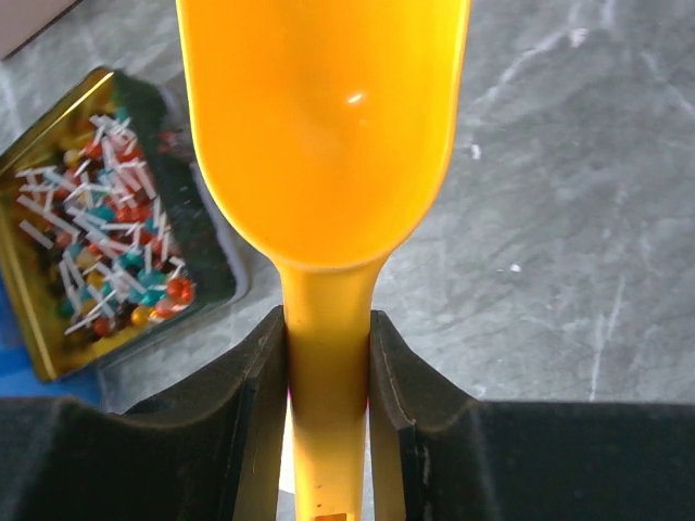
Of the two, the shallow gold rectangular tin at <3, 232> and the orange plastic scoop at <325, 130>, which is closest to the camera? The orange plastic scoop
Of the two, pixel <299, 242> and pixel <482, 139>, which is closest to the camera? Pixel <299, 242>
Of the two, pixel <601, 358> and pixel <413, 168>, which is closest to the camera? Pixel <413, 168>
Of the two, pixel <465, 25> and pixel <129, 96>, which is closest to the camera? Pixel <465, 25>
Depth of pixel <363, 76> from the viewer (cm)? 10.7 cm
